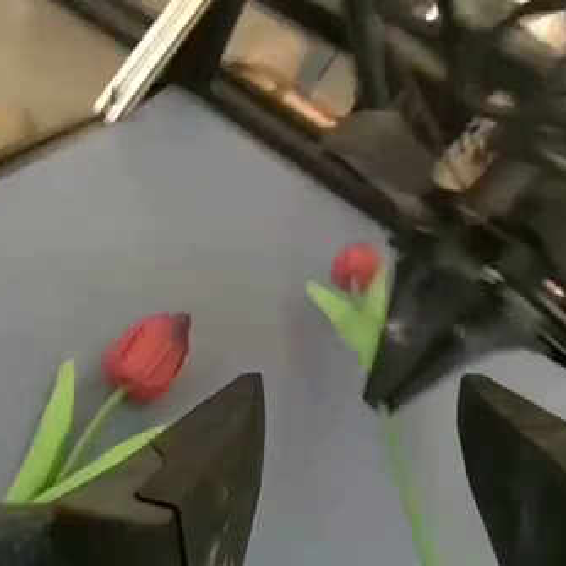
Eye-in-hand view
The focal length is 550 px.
Is the red tulip at pixel <144, 357> located right or left of the gripper in the camera view?
(1) left (2) right
Answer: (1) left
Please indicate whether the stem at pixel <114, 399> is to the left or right of the robot's gripper in the image.
(1) left (2) right
Answer: (1) left
